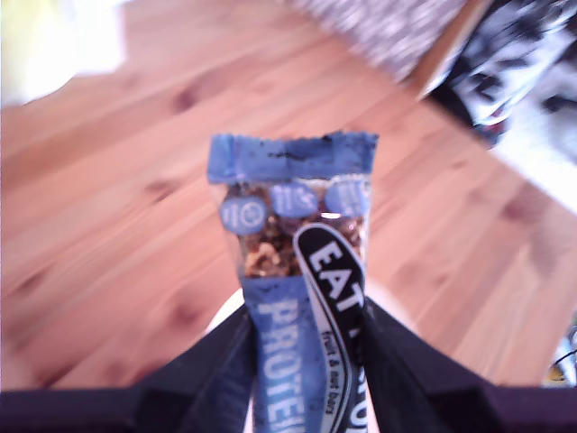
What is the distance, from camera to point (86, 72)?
1.706ft

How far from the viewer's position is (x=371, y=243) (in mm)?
464

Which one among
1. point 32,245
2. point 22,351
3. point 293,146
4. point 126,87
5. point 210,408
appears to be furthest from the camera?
point 126,87

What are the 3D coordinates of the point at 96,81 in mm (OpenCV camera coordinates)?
(-251, -177, 520)

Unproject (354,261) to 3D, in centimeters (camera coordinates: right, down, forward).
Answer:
(1.7, 1.1, 11.2)

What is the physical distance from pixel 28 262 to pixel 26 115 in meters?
0.195

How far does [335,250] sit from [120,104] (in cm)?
48.2

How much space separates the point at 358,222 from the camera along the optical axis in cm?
11.0

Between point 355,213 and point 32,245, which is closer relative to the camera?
point 355,213

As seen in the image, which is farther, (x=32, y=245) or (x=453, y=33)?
(x=453, y=33)

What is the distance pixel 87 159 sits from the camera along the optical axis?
1.476ft

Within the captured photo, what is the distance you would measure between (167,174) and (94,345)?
0.197 m

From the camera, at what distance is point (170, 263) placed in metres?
0.398

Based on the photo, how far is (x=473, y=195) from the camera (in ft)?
1.788

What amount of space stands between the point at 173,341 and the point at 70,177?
21.3 centimetres

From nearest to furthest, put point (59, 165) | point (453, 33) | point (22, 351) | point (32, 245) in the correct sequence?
point (22, 351) < point (32, 245) < point (59, 165) < point (453, 33)

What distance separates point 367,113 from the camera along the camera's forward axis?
0.600m

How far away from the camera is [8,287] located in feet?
1.163

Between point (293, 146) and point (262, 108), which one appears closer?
point (293, 146)

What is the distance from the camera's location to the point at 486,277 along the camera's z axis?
1.540ft

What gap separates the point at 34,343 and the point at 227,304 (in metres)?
0.158

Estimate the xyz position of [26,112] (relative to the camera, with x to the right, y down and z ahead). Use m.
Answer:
(-0.307, -0.125, 0.469)

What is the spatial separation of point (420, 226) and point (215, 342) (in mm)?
431
